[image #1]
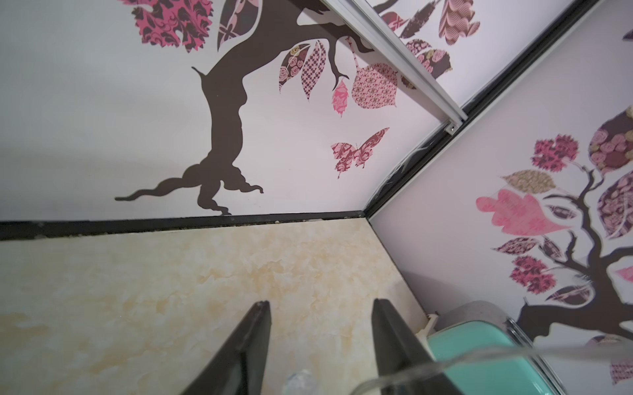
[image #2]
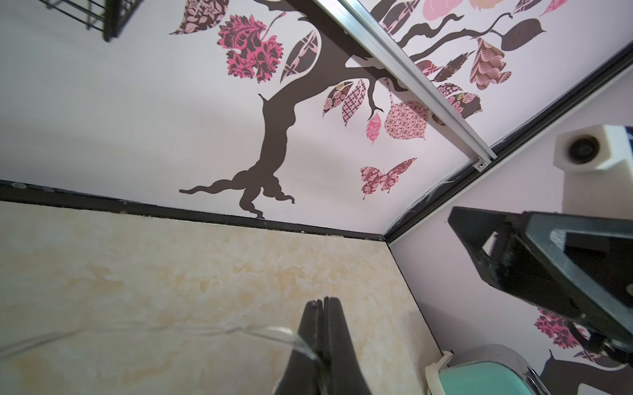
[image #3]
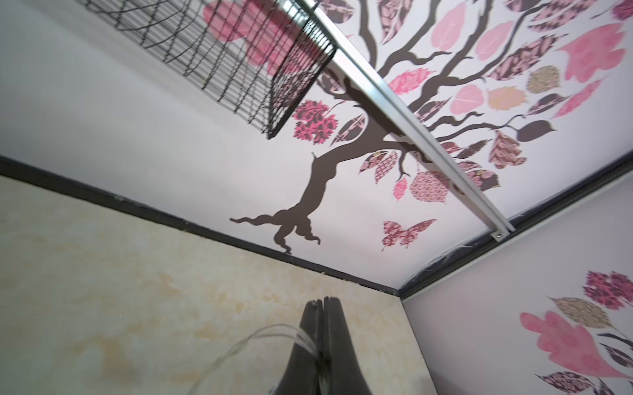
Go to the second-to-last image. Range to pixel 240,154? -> 41.9cm
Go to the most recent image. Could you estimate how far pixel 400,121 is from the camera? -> 38.1cm
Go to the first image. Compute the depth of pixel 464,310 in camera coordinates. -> 55.6cm
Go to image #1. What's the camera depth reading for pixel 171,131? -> 32.1cm
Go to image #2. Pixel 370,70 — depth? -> 38.4cm
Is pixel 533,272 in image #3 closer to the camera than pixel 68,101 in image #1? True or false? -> false
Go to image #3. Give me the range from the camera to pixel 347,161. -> 46.9cm
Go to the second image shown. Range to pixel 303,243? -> 57.3cm
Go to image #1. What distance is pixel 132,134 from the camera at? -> 29.7cm
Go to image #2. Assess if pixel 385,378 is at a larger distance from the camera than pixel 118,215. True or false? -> true
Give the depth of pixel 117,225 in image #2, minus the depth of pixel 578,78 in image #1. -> -18.1cm
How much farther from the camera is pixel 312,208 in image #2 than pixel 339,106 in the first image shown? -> 17.7cm
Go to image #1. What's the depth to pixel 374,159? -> 68.6cm
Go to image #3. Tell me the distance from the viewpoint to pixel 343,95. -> 37.2cm
